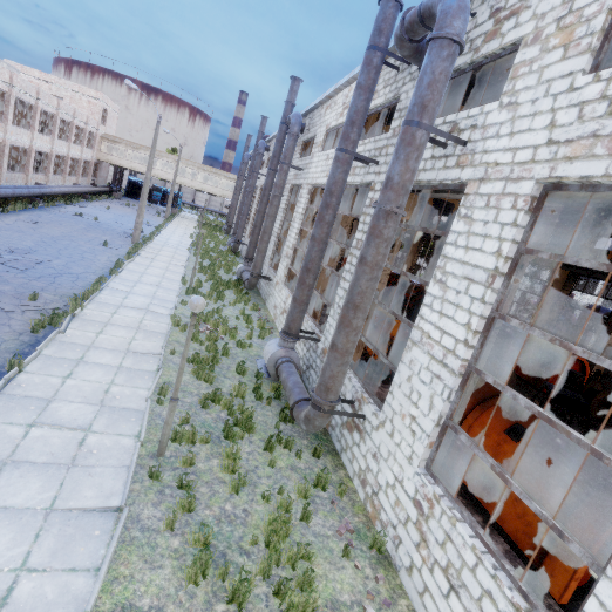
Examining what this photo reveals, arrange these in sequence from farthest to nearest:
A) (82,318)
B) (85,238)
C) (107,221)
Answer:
(107,221) > (85,238) > (82,318)

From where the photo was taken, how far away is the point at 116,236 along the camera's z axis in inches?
1085

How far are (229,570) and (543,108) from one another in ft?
28.1

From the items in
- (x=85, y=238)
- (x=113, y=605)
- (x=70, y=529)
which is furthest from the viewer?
(x=85, y=238)

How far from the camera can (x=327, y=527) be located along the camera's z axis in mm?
7257

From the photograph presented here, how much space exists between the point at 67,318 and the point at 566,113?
44.7 feet

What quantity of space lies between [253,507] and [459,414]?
437cm

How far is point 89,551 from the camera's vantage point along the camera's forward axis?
17.9ft

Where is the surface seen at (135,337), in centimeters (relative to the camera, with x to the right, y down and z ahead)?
(-574, 104, 1254)

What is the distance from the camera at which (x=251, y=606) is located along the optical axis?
5.43 m

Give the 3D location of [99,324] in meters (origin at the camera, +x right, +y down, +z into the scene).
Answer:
(-7.03, 0.62, 12.65)

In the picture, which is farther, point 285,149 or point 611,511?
point 285,149

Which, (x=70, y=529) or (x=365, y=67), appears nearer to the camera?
(x=70, y=529)

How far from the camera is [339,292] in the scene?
11861 mm

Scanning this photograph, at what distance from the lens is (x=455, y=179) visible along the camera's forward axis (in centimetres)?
753

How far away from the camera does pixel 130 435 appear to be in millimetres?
7995

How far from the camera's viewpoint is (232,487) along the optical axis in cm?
731

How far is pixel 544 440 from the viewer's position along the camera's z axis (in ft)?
26.4

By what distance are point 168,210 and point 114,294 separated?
113 feet

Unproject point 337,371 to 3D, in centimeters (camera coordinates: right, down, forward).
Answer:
(68, 144, 836)

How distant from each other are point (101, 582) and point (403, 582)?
15.7 feet

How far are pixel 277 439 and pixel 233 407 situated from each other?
1.72 m
